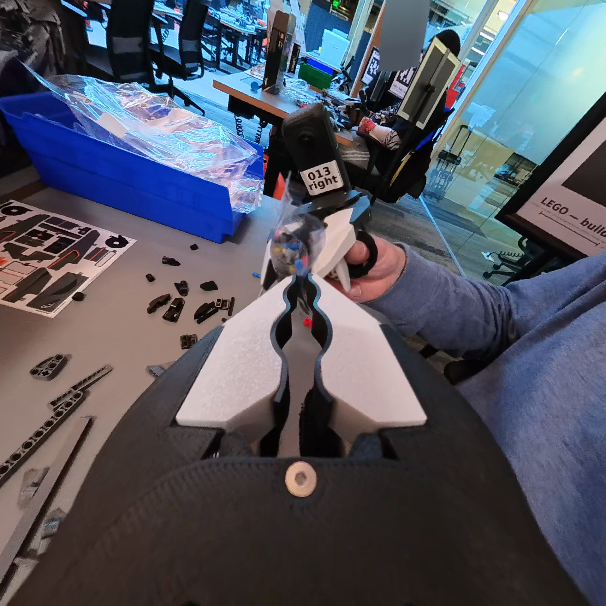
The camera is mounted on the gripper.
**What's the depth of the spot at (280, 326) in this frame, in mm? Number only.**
98

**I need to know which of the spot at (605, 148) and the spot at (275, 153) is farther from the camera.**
spot at (275, 153)

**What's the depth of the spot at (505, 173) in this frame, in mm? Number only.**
3248

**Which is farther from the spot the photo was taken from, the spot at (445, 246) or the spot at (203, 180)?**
spot at (445, 246)

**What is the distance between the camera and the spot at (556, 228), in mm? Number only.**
466

